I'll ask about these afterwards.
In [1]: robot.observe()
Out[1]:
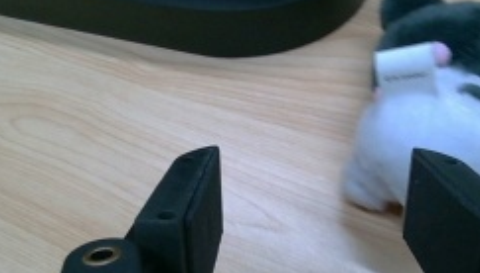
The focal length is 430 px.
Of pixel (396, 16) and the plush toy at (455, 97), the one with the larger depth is pixel (396, 16).
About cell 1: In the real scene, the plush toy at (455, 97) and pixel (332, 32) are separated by 12.2 centimetres, point to point.
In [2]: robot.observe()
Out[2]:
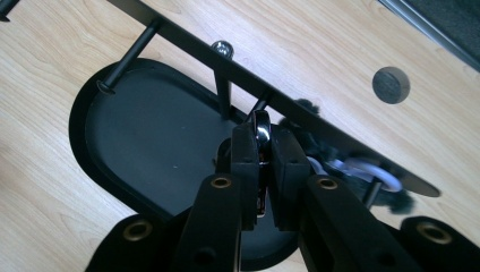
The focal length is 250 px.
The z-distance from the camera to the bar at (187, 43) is 11.8 centimetres.
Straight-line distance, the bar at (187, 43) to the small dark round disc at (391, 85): 29.9 centimetres.
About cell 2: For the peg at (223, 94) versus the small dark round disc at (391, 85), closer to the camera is the peg.
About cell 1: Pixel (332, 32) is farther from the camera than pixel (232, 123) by 3.4 centimetres.
